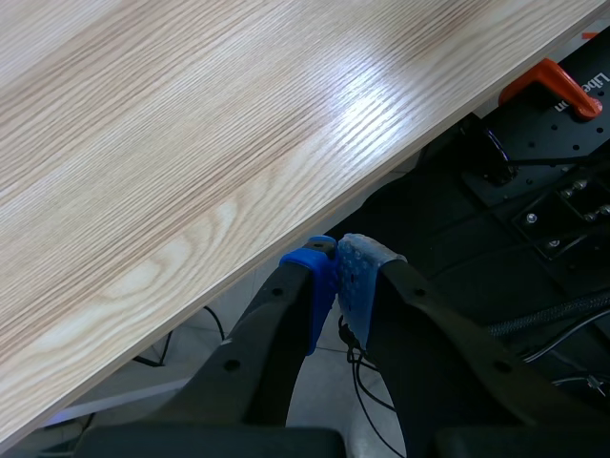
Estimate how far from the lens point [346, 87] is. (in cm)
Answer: about 20.0 centimetres
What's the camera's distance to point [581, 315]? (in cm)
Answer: about 32.8 centimetres
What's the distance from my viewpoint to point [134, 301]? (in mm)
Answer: about 194 millimetres
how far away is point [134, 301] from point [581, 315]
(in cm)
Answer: about 36.1 centimetres
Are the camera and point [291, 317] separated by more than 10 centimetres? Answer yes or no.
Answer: no
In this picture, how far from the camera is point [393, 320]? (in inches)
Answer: about 3.6 inches
